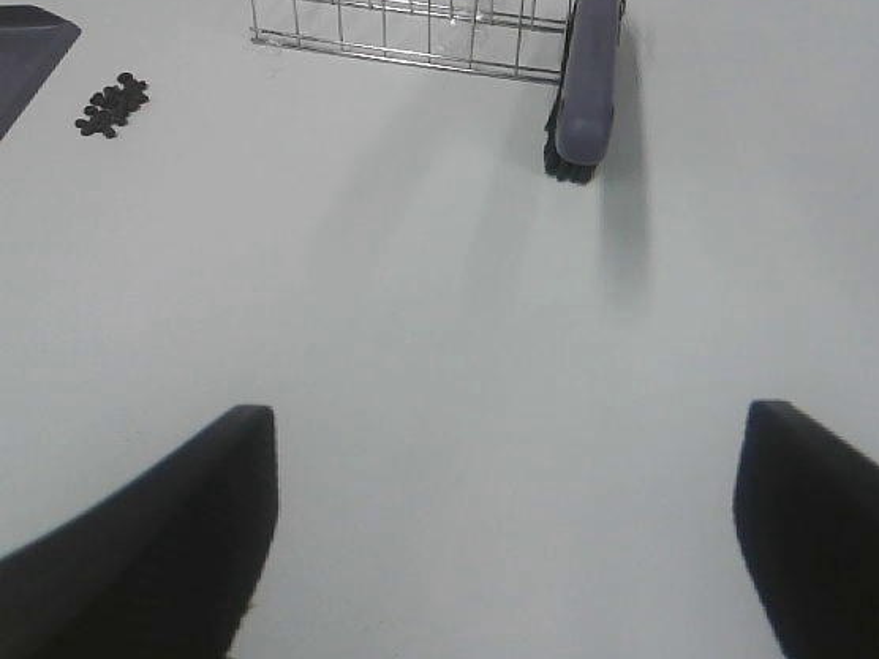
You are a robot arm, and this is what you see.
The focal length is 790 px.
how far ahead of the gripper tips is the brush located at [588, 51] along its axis approx. 36.9 centimeters
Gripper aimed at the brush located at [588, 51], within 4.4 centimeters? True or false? false
